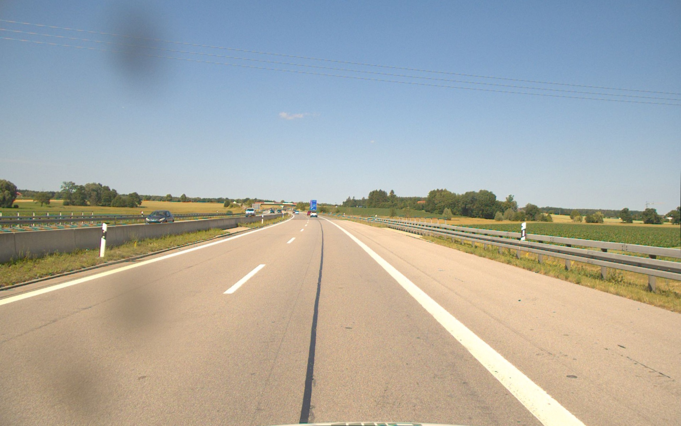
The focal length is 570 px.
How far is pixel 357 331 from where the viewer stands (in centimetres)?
736

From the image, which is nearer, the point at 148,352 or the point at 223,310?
the point at 148,352

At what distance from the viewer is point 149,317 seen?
8.29 meters

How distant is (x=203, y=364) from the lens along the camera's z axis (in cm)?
573

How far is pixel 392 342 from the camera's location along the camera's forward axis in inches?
266

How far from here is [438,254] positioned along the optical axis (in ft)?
68.7

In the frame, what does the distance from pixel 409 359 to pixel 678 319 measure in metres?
4.89

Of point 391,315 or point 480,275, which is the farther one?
point 480,275

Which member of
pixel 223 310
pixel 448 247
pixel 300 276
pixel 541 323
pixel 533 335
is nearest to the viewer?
pixel 533 335

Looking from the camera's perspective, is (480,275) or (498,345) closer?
(498,345)

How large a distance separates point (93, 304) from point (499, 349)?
263 inches

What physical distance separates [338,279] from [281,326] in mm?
5306

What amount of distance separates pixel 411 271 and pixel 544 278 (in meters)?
3.32

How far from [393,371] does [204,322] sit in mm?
3369

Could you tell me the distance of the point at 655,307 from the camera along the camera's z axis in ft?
31.1

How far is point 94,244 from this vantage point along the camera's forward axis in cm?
1942

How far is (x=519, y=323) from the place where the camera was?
26.5ft

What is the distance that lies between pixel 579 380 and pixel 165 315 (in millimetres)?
5852

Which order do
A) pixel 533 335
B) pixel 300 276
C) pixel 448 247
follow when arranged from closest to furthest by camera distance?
pixel 533 335 → pixel 300 276 → pixel 448 247

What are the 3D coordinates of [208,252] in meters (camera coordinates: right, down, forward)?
(-5.23, 1.57, 21.70)

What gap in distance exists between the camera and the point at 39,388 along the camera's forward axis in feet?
16.6

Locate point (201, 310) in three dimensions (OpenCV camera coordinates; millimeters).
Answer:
(-2267, 1508, 8993)

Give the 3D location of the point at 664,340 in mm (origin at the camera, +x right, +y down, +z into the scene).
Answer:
(3886, 1530, 6993)
